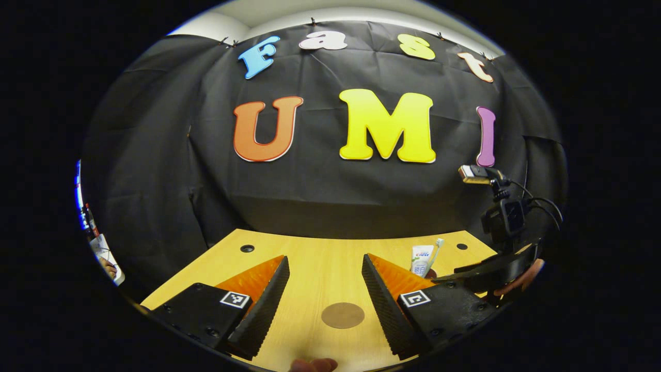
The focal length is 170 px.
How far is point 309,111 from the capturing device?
527 millimetres

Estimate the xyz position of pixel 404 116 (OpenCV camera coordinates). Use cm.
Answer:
(26.1, -28.5, 48.3)

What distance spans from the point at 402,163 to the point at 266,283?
0.545 meters

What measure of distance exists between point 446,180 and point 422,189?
0.387ft

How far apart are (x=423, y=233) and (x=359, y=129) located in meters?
0.510

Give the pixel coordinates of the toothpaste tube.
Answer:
[421, 260]

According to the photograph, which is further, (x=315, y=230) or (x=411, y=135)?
(x=315, y=230)

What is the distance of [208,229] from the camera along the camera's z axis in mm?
609

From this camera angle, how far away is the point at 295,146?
21.37 inches

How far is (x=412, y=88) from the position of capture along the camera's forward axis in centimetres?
46.0

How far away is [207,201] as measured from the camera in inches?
22.93

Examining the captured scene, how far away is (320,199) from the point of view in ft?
1.814

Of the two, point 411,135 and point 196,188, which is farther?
point 196,188

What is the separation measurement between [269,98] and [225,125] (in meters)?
0.226

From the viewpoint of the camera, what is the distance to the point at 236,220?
2.002 feet

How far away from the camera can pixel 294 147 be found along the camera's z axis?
54.3 centimetres

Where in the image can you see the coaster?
(342, 315)

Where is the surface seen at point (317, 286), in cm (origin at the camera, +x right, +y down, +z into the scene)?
(-3.1, 26.9, 32.9)

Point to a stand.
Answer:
(503, 214)
